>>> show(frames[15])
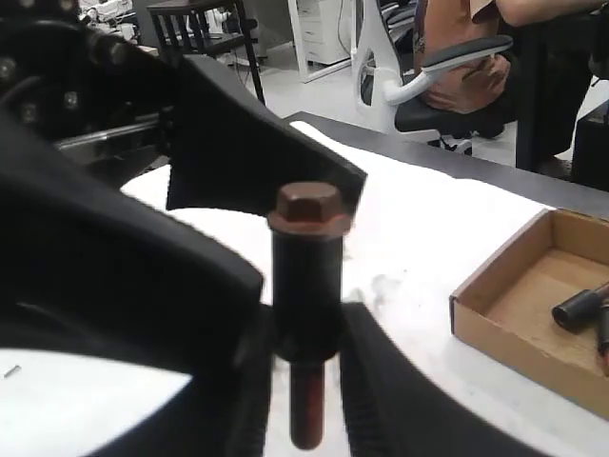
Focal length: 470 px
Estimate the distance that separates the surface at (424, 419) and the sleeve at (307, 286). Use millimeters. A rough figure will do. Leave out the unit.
46
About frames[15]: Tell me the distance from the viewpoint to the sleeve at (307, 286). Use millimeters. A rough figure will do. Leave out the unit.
110
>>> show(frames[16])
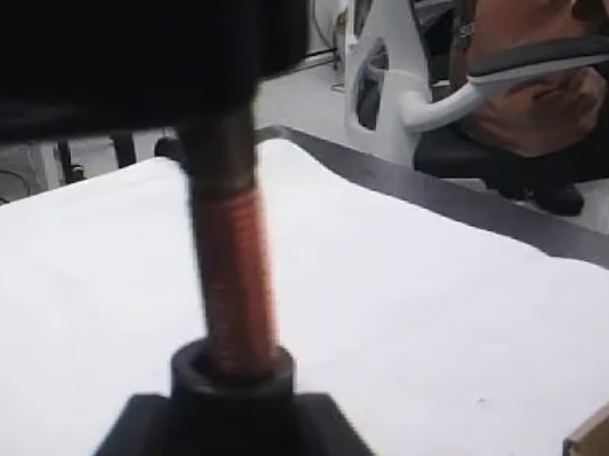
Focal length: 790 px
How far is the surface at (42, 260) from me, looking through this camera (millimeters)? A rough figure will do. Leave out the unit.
628
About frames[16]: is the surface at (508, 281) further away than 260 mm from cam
yes
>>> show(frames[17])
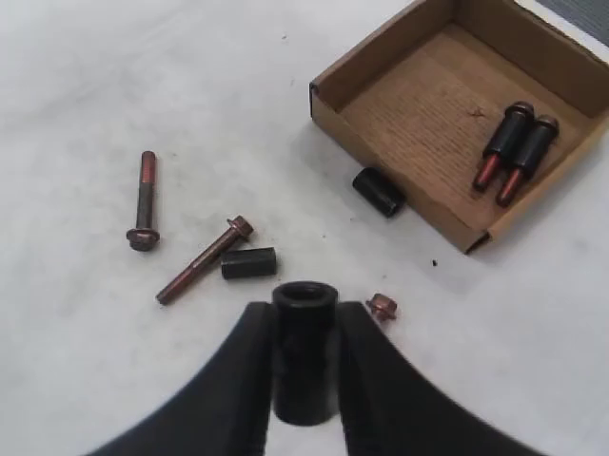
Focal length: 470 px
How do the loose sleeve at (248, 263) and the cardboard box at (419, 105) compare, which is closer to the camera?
loose sleeve
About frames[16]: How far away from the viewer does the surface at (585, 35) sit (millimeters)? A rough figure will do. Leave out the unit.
1428
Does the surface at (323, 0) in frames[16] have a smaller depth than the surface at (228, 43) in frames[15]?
no
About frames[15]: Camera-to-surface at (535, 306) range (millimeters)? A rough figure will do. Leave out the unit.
380
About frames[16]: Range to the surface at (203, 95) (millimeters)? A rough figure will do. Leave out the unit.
82
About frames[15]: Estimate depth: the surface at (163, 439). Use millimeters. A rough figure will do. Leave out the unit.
64
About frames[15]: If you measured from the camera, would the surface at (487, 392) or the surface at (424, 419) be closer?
surface at (424, 419)
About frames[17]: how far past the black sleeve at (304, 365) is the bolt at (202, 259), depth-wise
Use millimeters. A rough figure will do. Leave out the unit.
194
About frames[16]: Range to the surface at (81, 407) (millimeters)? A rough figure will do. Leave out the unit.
462
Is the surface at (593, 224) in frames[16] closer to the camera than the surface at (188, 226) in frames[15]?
no
